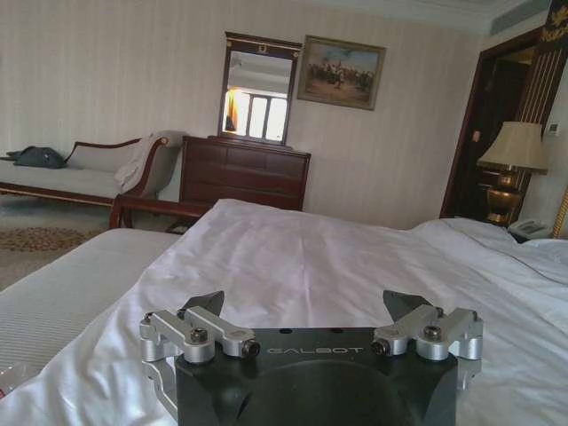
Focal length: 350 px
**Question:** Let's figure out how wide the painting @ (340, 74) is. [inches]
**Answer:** Roughly 31.4 inches.

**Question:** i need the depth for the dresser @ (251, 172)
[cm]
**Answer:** I'd say 325.4 centimeters.

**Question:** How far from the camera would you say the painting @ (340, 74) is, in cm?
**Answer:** 353.1 centimeters, roughly.

